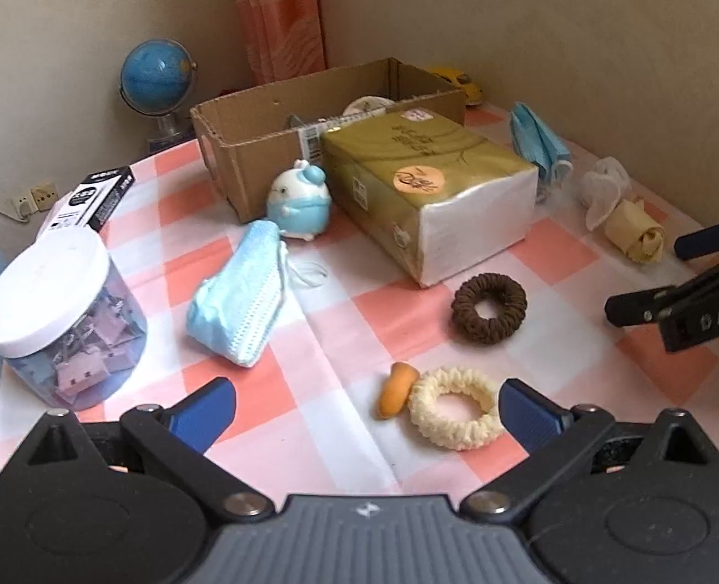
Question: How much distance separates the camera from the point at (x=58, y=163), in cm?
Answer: Approx. 98.7 cm.

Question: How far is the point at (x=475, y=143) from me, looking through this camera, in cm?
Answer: Approx. 25.9 cm.

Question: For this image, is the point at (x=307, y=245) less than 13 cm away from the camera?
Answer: No.

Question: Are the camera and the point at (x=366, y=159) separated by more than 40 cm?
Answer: No.

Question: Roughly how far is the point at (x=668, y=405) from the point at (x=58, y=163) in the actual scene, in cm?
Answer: Approx. 144.6 cm.

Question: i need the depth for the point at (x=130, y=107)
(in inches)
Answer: Approx. 40.2 in.

